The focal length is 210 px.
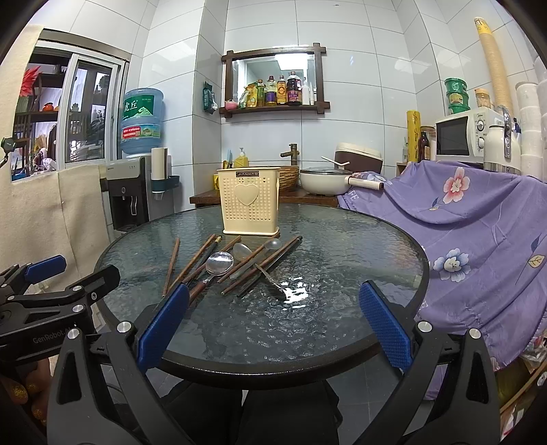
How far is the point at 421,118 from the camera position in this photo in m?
1.093

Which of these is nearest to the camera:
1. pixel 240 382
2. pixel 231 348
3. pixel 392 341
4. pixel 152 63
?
pixel 392 341

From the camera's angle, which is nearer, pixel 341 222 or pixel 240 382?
pixel 240 382

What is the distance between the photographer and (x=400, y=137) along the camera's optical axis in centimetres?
121.9

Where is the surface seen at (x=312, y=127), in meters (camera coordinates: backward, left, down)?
(-1.325, -0.267, -0.640)

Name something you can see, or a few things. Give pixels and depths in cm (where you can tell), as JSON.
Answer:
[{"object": "wooden handle", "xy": [197, 290], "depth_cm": 26.5}, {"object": "microwave", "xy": [458, 135]}, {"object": "pan", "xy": [325, 183], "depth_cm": 98.1}, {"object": "cream perforated utensil holder", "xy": [250, 205], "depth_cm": 48.1}, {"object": "purple flowered cloth", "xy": [479, 233]}, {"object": "round glass table", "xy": [359, 246]}]

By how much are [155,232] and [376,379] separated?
1039 millimetres

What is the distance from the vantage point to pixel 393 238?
453 millimetres

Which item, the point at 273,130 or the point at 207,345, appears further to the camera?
the point at 273,130

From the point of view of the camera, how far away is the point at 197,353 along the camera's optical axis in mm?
168

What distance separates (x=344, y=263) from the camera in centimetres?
35.7

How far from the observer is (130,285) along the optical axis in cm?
26.6

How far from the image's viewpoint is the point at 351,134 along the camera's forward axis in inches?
50.77

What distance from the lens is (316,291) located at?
0.918 feet

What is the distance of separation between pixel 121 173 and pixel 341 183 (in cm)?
114.9

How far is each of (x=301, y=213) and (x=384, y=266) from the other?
39.5 centimetres

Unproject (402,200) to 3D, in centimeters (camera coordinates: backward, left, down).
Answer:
(-81.2, -57.8, -9.3)

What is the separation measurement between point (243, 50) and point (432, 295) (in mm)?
1875
